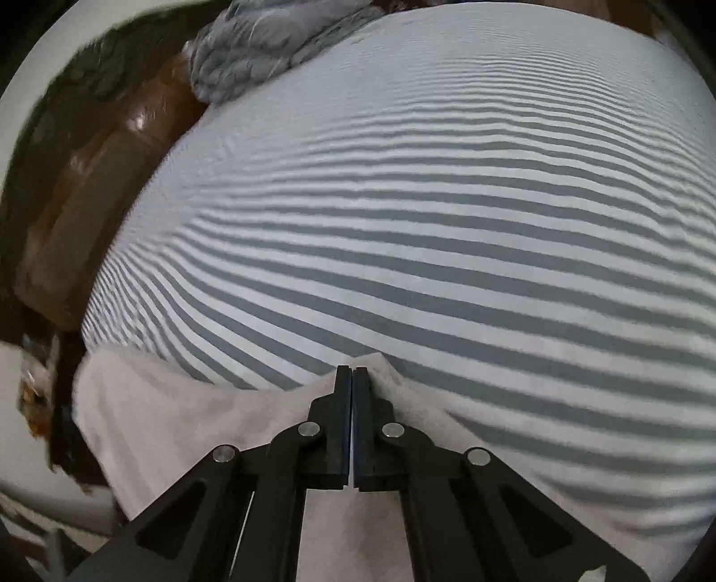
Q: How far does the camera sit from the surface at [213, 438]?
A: 13.2 cm.
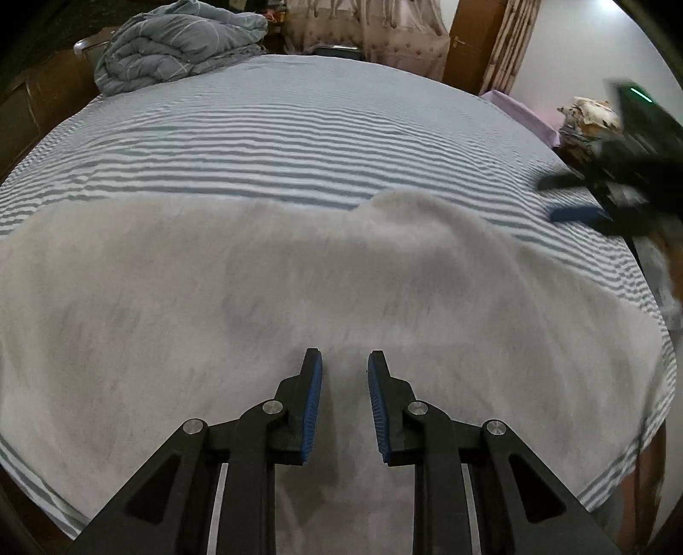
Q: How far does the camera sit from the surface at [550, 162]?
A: 50.3 cm.
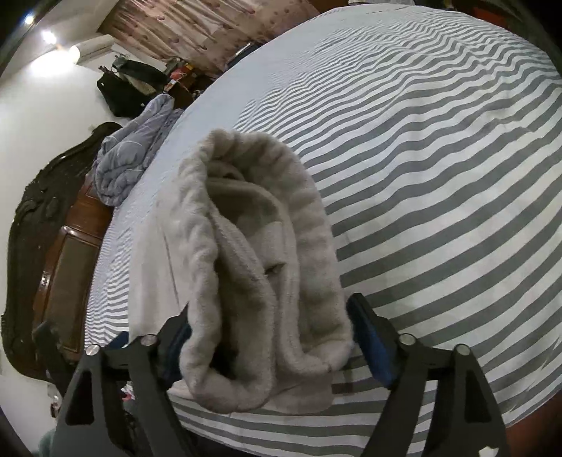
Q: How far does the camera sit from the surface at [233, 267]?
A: 8.2 cm.
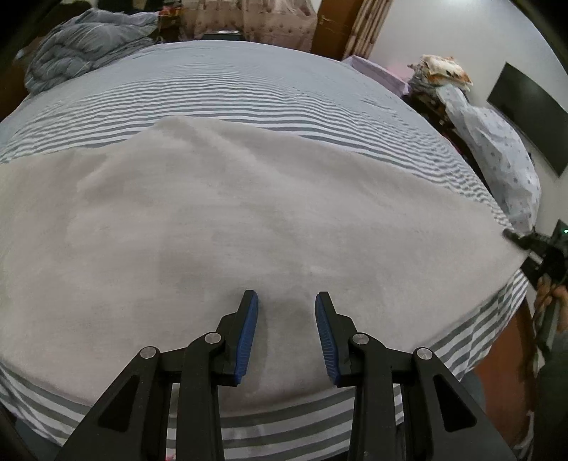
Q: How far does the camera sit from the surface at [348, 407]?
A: 10.3 cm.
